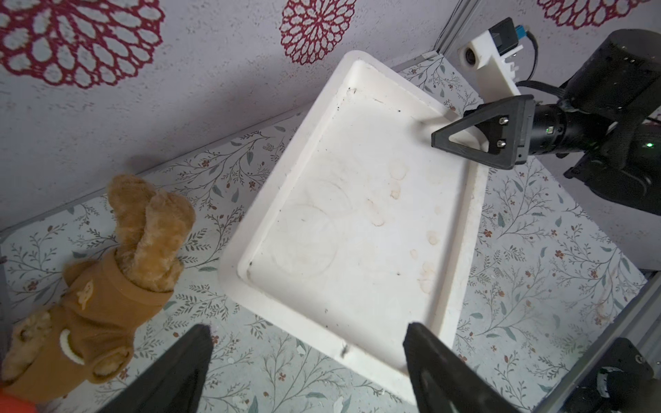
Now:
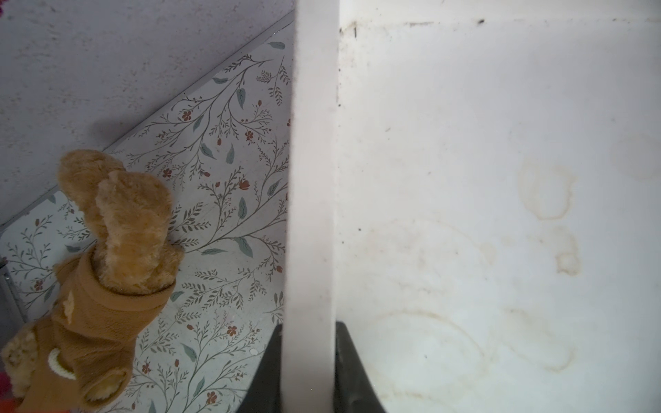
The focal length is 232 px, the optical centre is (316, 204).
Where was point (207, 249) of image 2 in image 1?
[204, 266]
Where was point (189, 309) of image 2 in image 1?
[178, 318]
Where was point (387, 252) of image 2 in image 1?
[345, 231]
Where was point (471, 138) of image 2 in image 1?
[381, 190]
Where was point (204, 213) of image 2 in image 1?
[206, 237]
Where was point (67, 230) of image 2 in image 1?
[78, 238]
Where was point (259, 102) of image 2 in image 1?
[263, 163]
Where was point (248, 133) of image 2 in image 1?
[251, 183]
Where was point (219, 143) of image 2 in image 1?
[228, 186]
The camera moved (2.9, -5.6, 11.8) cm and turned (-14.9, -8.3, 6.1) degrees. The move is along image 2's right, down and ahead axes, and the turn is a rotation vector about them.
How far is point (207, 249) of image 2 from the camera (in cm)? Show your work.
Match in image 1: (204, 266)
Lens distortion: small
Corrected for the turn = (204, 266) rotated by (14.9, 8.3, -6.1) degrees = (250, 211)
Shift in x = 250 − 207 = 43 px
Pixels from centre = 250 − 316 = -66 px
Depth = (focal length × move right − pixels from centre × move ahead) / shift = (232 × 2.9 − (-66) × 11.8) / 43 = (672.8 − (-778.8)) / 43 = 1451.6 / 43 = 33.8 cm
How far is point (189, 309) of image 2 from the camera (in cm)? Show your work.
Match in image 1: (178, 318)
Lens distortion: small, but non-square pixels can throw off triangulation
Estimated depth ≈ 34.0 cm
